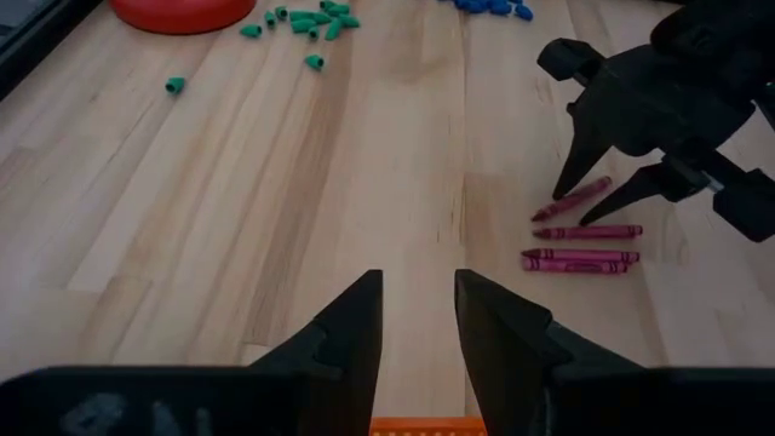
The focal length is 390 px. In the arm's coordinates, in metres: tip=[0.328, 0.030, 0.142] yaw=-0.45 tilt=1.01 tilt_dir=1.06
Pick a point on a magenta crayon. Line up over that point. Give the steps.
Magenta crayon: at (590, 189)
Going straight down, the gripper lands at: (385, 409)
Error right in the image: about 0.176 m
Error up in the image: about 0.176 m
Image right, in the arm's axes = (cos(yaw), sin(yaw)) = (cos(-0.45), sin(-0.45)) = (0.900, -0.435)
Image up, in the arm's axes = (-sin(yaw), cos(yaw)) = (0.435, 0.900)
Move = error right * image right + error up * image up = 0.176 * (0.900, -0.435) + 0.176 * (0.435, 0.900) = (0.235, 0.082) m
Target = tip + move = (0.328, 0.030) + (0.235, 0.082) = (0.563, 0.112) m
Distance to move = sqrt(0.235^2 + 0.082^2) = 0.249 m
Already lined up (within 0.02 m)? 0.249 >= 0.02, so no
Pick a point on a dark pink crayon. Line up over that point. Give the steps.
Dark pink crayon: at (596, 231)
Going straight down, the gripper lands at: (385, 409)
Error right in the image: about 0.166 m
Error up in the image: about 0.130 m
Image right, in the arm's axes = (cos(yaw), sin(yaw)) = (cos(-0.45), sin(-0.45)) = (0.900, -0.435)
Image up, in the arm's axes = (-sin(yaw), cos(yaw)) = (0.435, 0.900)
Move = error right * image right + error up * image up = 0.166 * (0.900, -0.435) + 0.130 * (0.435, 0.900) = (0.206, 0.045) m
Target = tip + move = (0.328, 0.030) + (0.206, 0.045) = (0.534, 0.075) m
Distance to move = sqrt(0.206^2 + 0.045^2) = 0.211 m
Already lined up (within 0.02 m)? 0.211 >= 0.02, so no
